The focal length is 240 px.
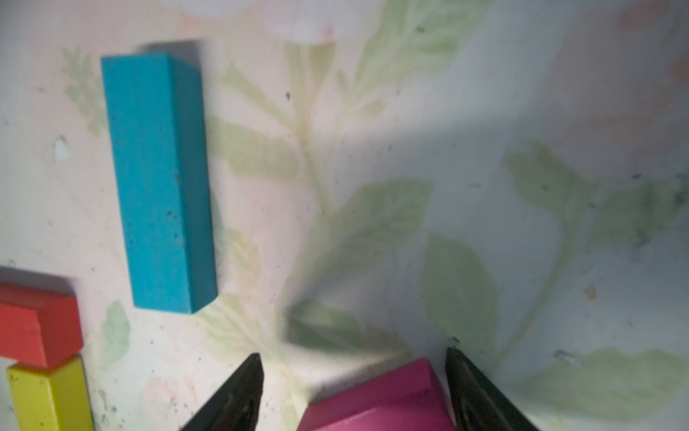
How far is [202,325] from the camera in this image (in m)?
0.12

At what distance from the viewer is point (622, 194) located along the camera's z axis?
0.08 meters

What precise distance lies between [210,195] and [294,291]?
53 mm

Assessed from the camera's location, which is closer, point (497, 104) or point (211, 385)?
point (497, 104)

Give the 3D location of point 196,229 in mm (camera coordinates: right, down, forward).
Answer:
(-61, 3, 98)

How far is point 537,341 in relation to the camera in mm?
89

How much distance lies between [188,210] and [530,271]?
128 mm

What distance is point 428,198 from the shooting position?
0.09m

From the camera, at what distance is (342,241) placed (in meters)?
0.10

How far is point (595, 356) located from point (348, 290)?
0.298 ft

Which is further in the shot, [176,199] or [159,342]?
[159,342]

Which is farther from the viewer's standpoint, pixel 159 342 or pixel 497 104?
pixel 159 342

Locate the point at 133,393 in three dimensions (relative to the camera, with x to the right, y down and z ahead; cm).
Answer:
(-11.5, 8.7, 13.1)

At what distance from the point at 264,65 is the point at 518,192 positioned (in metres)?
0.10

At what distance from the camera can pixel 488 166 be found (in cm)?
8.2

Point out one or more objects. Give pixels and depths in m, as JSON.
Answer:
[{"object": "magenta block", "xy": [377, 395], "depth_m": 0.094}]

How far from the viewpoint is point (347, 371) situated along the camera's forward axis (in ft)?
0.34

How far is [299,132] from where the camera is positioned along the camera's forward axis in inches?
3.62
